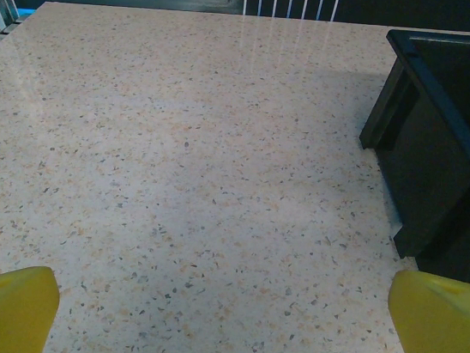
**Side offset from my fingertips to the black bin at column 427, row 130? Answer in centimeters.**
For the black bin at column 427, row 130: 12 centimeters to the right.

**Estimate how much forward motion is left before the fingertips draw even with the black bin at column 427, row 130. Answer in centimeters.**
Still 11 centimeters.

